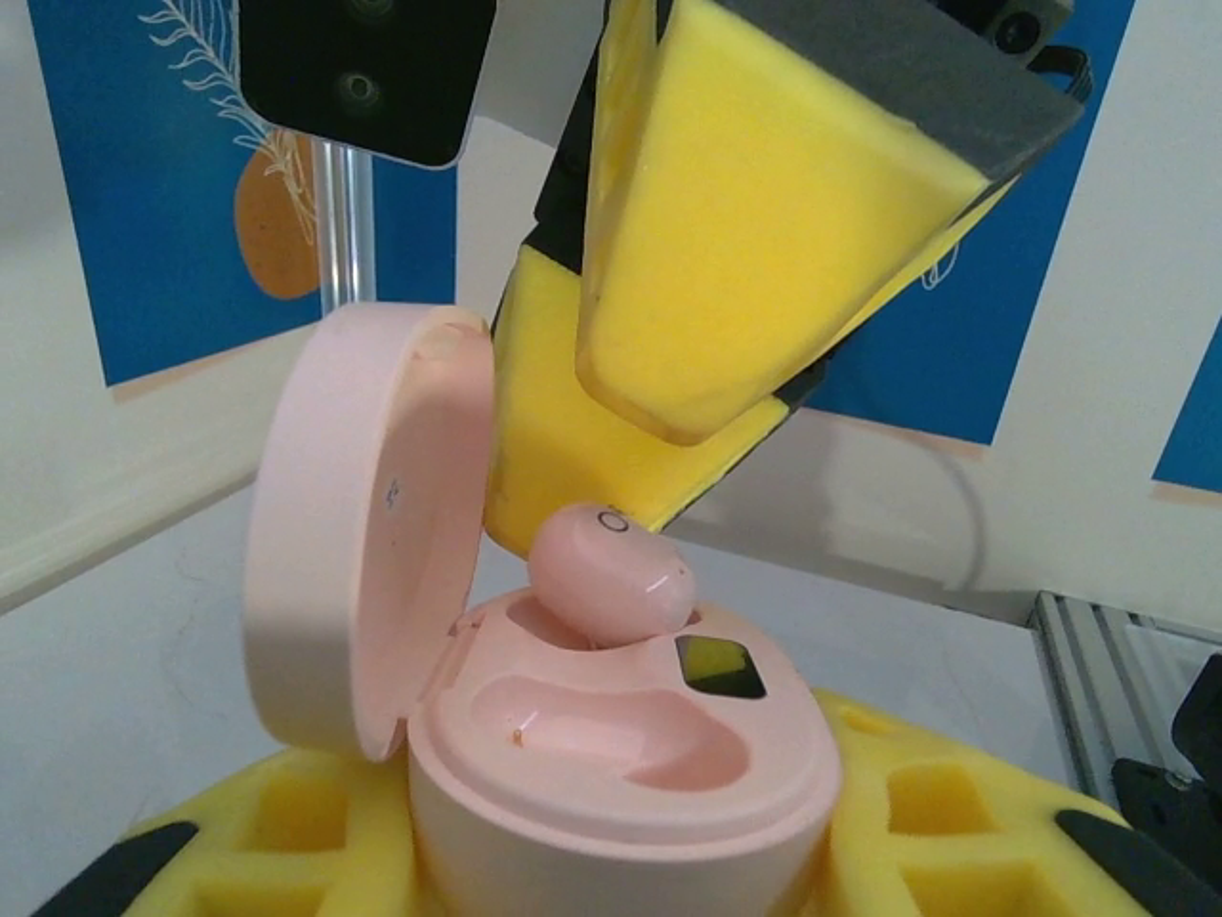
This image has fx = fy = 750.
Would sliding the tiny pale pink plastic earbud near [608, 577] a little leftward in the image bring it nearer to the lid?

Yes

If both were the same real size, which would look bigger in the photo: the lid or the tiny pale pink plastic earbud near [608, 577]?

The lid

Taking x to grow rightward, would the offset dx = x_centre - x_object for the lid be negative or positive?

Positive

